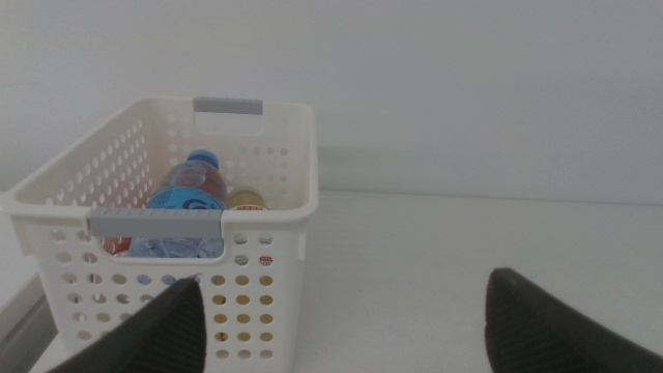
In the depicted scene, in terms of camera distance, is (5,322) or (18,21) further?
(18,21)

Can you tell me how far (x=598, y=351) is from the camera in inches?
3.04

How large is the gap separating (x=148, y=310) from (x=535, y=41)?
0.581 m

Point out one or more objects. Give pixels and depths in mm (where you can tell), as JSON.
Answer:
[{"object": "yellow juice bottle", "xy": [247, 199], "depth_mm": 484}, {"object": "clear blue-capped water bottle", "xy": [186, 197]}]

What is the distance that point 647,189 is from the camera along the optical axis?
2.144ft

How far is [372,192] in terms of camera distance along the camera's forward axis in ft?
2.151

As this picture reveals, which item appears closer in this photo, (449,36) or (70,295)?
(70,295)

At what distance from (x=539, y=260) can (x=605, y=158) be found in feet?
0.743

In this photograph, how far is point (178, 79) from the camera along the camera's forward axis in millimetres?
589

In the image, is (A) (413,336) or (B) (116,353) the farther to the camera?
(A) (413,336)

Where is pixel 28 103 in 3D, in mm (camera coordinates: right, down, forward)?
(-394, -110, 601)

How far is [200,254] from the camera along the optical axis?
0.975 feet

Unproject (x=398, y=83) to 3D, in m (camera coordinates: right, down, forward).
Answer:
(0.077, -0.133, 0.590)

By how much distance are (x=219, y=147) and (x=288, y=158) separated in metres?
0.076

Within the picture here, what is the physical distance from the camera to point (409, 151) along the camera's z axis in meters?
0.631

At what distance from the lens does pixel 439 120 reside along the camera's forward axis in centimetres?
61.2

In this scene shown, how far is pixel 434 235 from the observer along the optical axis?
542 mm

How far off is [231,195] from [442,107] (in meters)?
0.292
